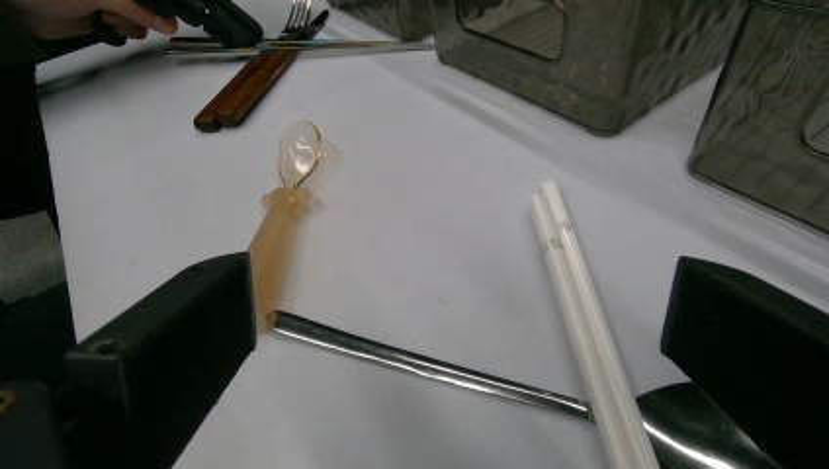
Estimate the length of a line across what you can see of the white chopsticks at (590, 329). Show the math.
Actual span ≈ 1.4 cm
Edge pixels: (569, 337), (607, 323)
Span in pixels = √((607 - 569)² + (337 - 323)²) = 40 px
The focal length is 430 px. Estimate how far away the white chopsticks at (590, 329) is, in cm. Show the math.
Depth = focal length × actual span / span in pixels = 430 × 1.4 / 40 = 15.1 cm
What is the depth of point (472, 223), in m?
0.197
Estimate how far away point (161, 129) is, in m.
0.308
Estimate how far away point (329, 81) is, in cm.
31.8
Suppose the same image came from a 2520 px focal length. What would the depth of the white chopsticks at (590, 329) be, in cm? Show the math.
Depth = focal length × actual span / span in pixels = 2520 × 1.4 / 40 = 88.2 cm
